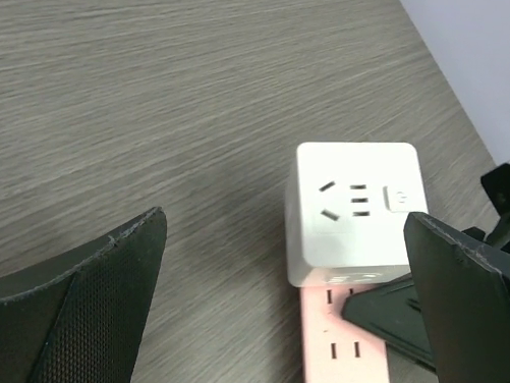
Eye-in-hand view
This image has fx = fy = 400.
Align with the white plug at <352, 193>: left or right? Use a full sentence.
Relative to the gripper, the white plug at <352, 193> is on the right.
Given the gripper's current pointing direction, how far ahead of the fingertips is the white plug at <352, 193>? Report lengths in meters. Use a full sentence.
The forward distance from the fingertips along the approach axis to the white plug at <352, 193> is 0.023 m.
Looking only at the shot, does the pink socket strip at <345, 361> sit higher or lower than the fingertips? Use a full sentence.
The pink socket strip at <345, 361> is lower in the shot.
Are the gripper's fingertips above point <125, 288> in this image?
Yes.
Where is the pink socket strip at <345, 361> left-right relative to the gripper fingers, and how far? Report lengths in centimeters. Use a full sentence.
Taken left-right from the claw, the pink socket strip at <345, 361> is located 2.8 cm right.
